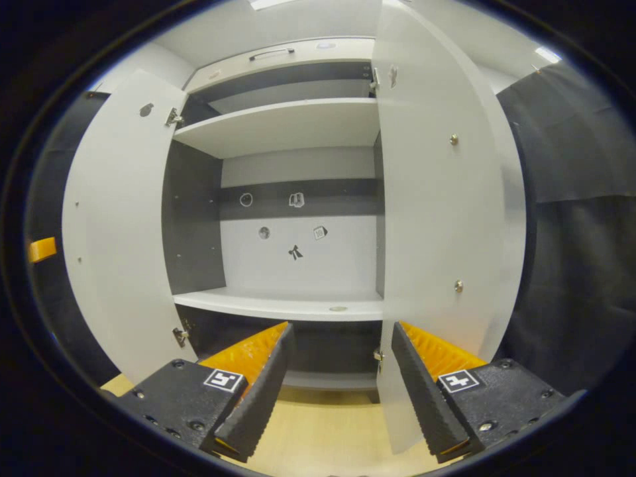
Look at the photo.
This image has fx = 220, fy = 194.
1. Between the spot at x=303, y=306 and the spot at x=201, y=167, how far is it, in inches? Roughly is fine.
18 in or so.
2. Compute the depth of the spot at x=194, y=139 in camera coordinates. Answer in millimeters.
I'd estimate 377 mm.
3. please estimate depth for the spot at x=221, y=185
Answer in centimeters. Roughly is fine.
Estimated at 55 cm.
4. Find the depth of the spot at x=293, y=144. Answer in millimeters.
About 472 mm from the camera.
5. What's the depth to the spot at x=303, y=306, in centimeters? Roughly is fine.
It's roughly 38 cm from the lens.
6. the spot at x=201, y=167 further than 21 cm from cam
Yep
